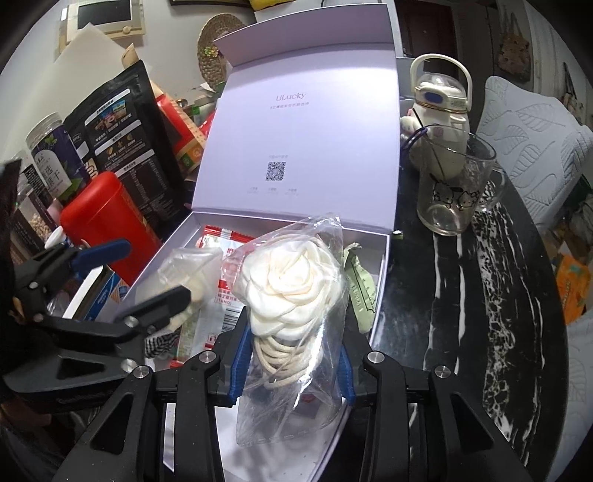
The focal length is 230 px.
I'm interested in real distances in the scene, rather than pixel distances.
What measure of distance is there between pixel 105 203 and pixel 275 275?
0.752ft

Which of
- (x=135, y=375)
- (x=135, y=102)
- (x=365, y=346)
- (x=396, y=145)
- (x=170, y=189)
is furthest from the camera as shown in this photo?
(x=170, y=189)

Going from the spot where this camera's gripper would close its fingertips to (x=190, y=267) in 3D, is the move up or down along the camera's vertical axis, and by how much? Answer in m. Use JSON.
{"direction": "up", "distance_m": 0.025}

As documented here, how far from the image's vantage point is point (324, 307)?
0.101m

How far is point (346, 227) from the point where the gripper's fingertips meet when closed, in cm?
9.0

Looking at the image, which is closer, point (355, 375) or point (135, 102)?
point (355, 375)

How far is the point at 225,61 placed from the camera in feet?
1.283

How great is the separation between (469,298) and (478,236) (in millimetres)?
97

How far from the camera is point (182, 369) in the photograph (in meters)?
0.069

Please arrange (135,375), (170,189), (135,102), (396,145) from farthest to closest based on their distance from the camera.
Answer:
(170,189)
(135,102)
(396,145)
(135,375)

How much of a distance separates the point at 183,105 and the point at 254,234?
19.42 inches

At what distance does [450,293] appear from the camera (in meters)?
0.182

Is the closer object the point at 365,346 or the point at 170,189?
the point at 365,346

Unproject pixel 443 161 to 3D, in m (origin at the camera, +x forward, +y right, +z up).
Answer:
(0.168, 0.142, 0.086)

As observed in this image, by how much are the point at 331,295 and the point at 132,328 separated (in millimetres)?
98

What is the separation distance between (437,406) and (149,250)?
32.5 cm

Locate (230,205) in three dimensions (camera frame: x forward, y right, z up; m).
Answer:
(0.230, -0.064, 0.050)

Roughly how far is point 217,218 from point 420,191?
234 millimetres

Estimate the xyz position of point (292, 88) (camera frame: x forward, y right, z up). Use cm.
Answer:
(20.3, 0.1, 18.0)

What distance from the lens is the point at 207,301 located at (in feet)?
0.579

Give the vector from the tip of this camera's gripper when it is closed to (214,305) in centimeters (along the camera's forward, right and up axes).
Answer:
(5.0, -6.6, -0.8)

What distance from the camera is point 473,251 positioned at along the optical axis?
0.203 meters

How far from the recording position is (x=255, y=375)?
0.105 meters

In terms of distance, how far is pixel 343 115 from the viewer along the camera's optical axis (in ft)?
0.596

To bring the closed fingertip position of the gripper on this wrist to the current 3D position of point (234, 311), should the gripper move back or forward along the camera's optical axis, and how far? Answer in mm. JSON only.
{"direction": "forward", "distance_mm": 55}

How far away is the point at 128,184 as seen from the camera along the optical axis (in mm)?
257
